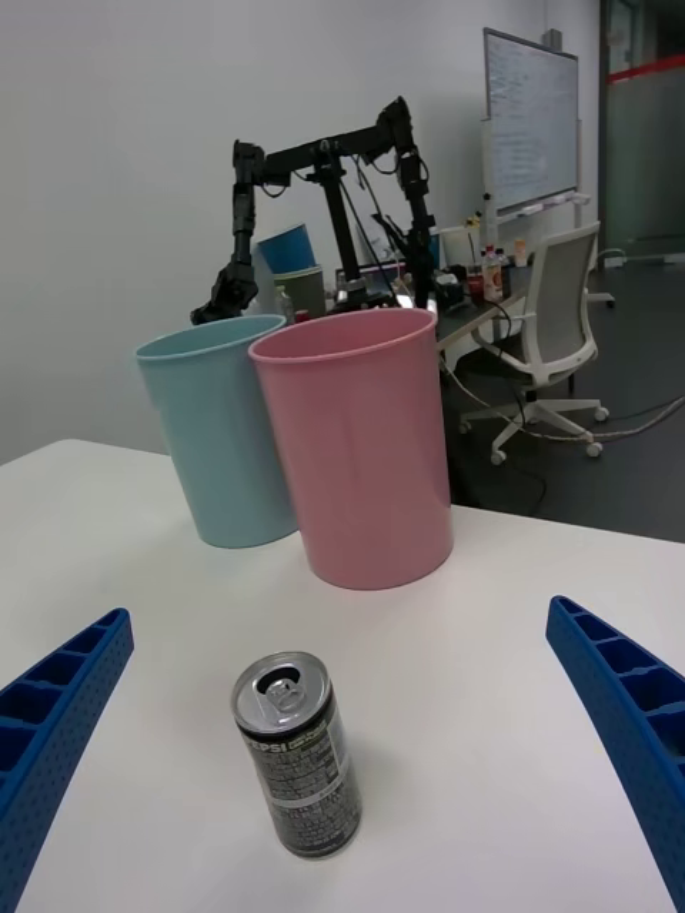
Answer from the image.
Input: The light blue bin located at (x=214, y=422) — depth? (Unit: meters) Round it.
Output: about 0.55 m
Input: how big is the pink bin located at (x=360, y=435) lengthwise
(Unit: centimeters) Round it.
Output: about 26 cm
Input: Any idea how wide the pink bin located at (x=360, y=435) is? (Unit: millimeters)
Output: about 142 mm
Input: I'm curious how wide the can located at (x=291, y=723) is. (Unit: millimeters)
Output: about 46 mm
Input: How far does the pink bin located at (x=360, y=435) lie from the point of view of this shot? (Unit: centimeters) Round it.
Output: about 44 cm
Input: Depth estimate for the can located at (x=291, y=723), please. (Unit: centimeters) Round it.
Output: about 27 cm
